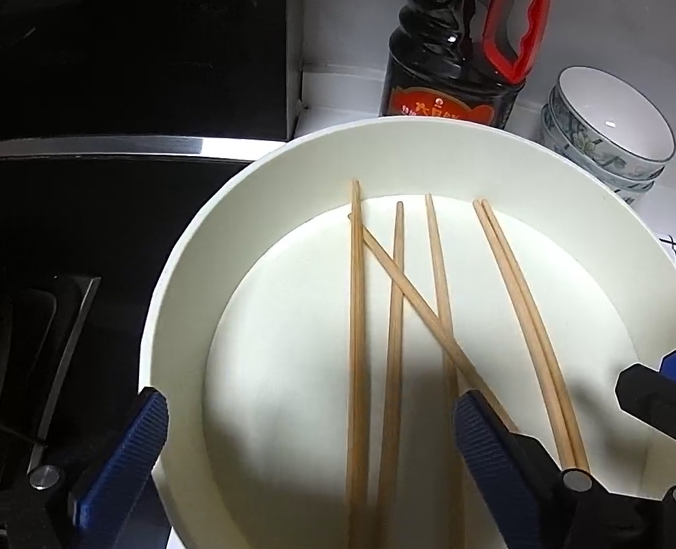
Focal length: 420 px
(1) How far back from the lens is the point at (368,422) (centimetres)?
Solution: Around 19.0 centimetres.
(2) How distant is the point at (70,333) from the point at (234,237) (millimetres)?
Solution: Around 128 millimetres.
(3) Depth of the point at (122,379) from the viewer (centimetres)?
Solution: Around 21.4 centimetres.
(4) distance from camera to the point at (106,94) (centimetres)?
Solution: Around 28.6 centimetres.
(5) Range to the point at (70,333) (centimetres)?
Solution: Around 22.3 centimetres.
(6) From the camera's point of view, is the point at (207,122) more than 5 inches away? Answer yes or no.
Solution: Yes.
